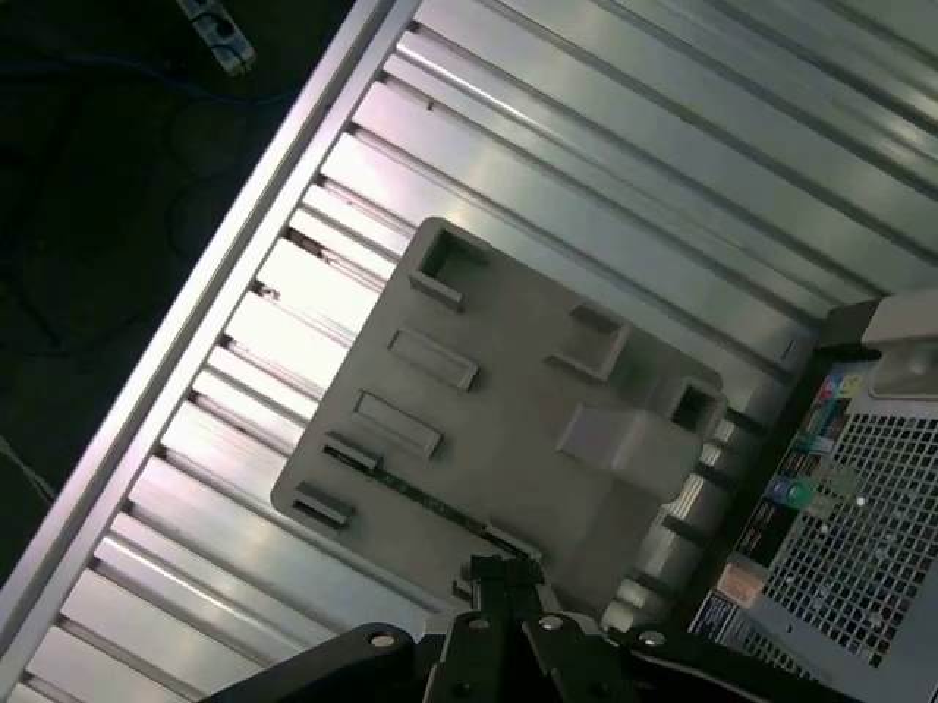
1. Would you mind estimating how wide the grey holder tray located at column 484, row 396 is, in inches? Digits only.
8
2. Compute the depth of the grey holder tray located at column 484, row 396 in camera coordinates. Answer in inches. Digits only.
14
